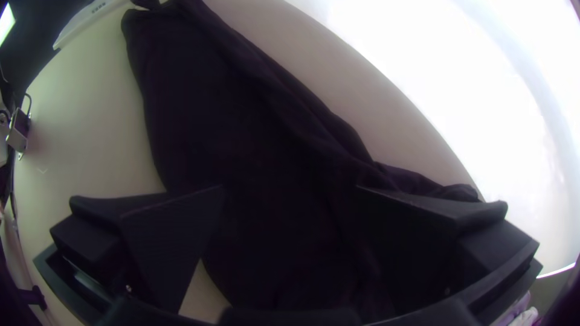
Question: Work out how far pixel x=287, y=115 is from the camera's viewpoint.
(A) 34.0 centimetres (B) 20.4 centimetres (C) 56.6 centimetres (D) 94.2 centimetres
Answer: (B)

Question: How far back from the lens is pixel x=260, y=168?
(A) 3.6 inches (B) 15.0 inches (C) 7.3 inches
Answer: (C)

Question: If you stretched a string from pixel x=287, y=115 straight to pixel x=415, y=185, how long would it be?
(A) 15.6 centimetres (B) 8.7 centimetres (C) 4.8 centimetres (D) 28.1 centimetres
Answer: (A)

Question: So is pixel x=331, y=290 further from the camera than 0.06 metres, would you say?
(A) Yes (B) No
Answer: (A)

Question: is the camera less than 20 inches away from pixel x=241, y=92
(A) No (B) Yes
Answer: (B)

